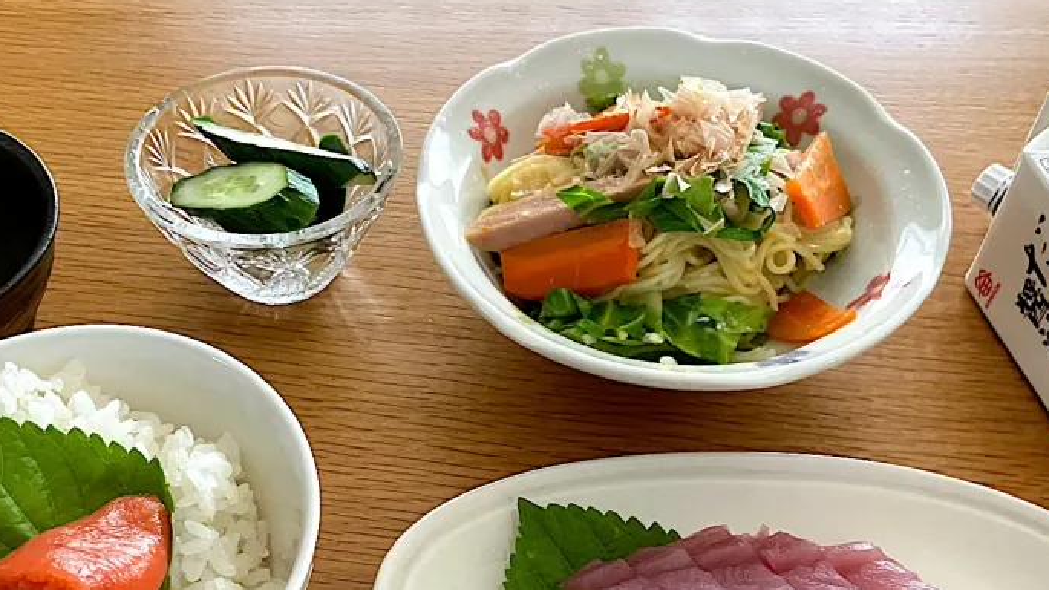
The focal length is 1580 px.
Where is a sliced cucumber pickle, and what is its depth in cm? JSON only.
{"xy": [250, 196], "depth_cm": 44.9}
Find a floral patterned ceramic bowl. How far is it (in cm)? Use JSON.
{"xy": [794, 106], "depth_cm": 50.0}
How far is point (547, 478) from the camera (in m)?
0.43
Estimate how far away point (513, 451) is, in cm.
45.1
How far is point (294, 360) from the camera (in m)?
0.47
